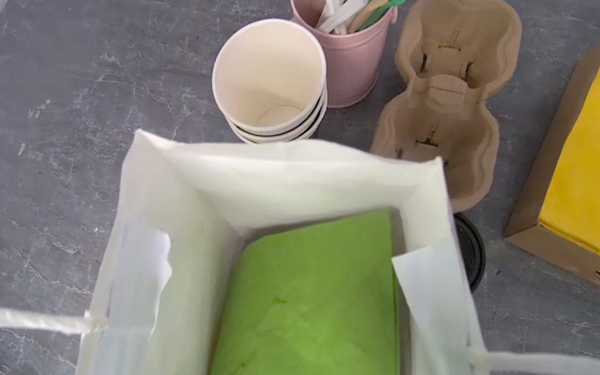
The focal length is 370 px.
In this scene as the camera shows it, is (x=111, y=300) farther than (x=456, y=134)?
No

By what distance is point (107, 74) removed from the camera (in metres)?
0.47

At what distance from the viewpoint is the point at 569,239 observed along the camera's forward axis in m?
0.33

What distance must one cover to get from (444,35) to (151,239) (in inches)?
15.22

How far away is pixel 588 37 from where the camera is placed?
17.47 inches

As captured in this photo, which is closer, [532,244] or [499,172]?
[532,244]

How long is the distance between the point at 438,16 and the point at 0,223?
55.8 cm

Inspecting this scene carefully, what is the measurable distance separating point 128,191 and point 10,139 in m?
0.46

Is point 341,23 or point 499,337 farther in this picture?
point 499,337

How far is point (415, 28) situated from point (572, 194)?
0.661ft

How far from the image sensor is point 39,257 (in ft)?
1.33

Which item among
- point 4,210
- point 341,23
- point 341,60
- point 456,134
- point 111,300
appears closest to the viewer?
point 111,300

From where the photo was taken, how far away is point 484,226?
390mm

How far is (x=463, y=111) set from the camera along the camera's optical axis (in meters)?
0.38

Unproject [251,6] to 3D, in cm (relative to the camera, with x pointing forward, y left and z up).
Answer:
(48.7, 6.7, 21.4)

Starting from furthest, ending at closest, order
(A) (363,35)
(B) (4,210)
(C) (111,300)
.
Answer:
(B) (4,210) → (A) (363,35) → (C) (111,300)

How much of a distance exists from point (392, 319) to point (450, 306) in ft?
0.15

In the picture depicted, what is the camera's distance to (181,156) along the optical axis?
146 mm

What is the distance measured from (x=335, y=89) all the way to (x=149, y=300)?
304 millimetres

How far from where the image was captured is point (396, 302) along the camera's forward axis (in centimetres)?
17.2

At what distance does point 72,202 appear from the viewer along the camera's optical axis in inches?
16.67

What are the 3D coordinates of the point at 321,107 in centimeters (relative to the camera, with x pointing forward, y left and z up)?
(29.6, -1.4, 5.7)

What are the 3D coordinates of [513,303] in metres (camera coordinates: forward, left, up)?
(0.368, -0.197, -0.104)
